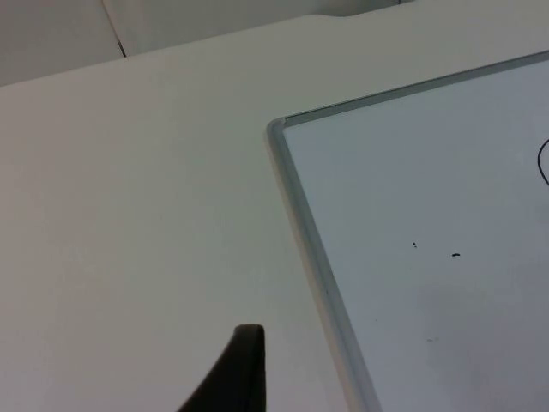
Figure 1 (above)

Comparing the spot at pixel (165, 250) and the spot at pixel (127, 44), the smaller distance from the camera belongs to the spot at pixel (165, 250).
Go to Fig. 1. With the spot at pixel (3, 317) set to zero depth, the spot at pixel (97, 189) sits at 9.2 cm.
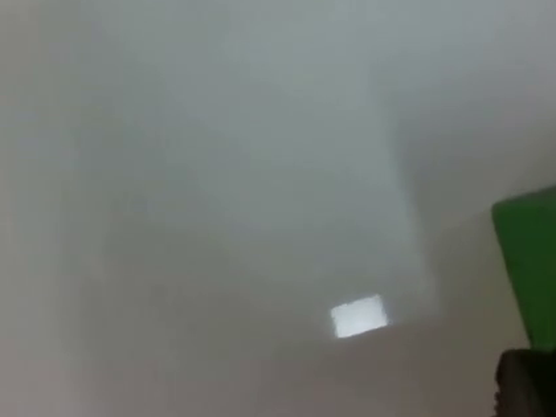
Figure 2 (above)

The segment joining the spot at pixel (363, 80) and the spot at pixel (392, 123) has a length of 0.9 cm.
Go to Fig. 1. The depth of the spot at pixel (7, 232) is 52.7 cm.
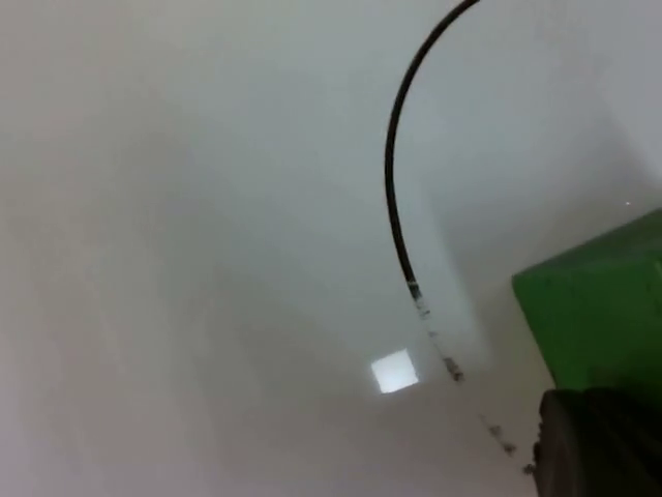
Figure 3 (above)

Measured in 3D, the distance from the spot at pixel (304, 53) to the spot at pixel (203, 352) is 7.0 cm.
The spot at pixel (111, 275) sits 13.3 cm from the camera.
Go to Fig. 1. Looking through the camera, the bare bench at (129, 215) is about 52.2 cm away.
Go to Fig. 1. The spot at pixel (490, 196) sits 48.2 cm from the camera.
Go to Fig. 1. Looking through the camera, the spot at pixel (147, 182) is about 55.0 cm away.
